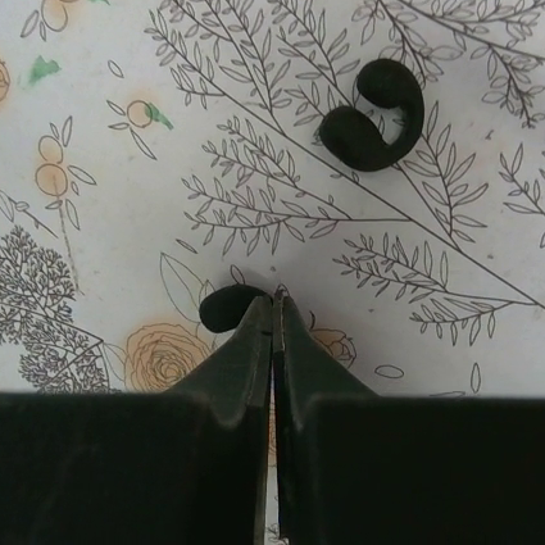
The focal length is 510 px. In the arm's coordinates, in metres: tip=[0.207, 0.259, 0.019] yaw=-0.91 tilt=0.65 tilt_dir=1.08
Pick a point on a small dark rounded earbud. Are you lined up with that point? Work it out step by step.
Small dark rounded earbud: at (387, 83)
Going straight down, the gripper lands at: (281, 298)
Error right in the image ~ 0.030 m
Error up in the image ~ 0.063 m
Image right, in the arm's axes = (cos(yaw), sin(yaw)) = (cos(-0.91), sin(-0.91)) = (0.614, -0.790)
Image up, in the arm's axes = (-sin(yaw), cos(yaw)) = (0.790, 0.614)
Move = error right * image right + error up * image up = 0.030 * (0.614, -0.790) + 0.063 * (0.790, 0.614) = (0.068, 0.015) m
New position = tip + move = (0.207, 0.259) + (0.068, 0.015) = (0.275, 0.274) m
Length of the move = sqrt(0.068**2 + 0.015**2) = 0.070 m
Lined up (within 0.02 m)? 0.070 >= 0.02, so no
